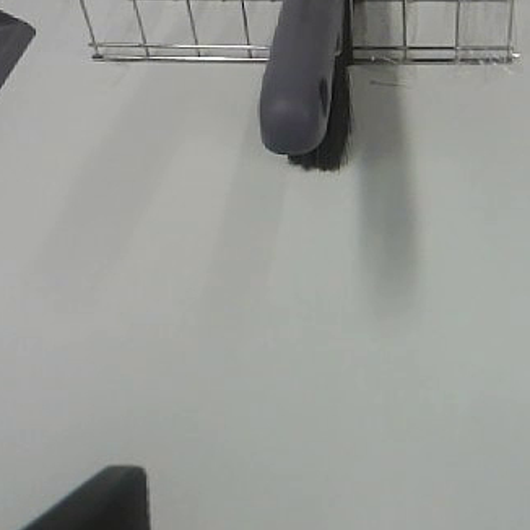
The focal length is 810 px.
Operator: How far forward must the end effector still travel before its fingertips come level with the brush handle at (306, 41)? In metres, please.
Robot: 0.286
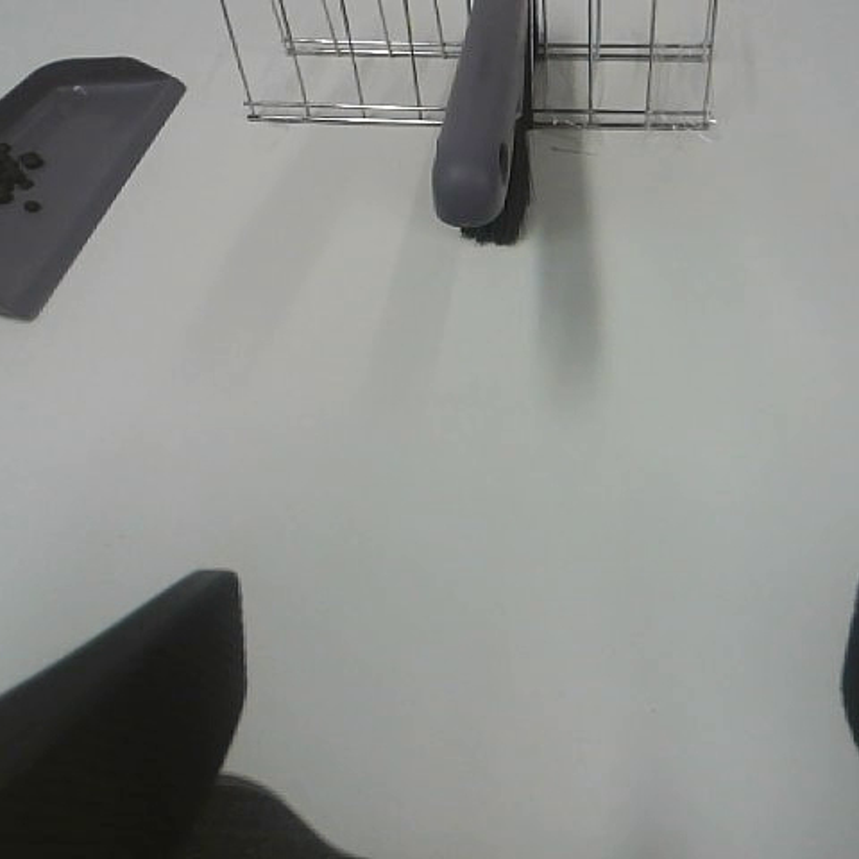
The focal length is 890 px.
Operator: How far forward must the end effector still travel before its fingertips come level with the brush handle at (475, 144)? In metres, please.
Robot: 0.254
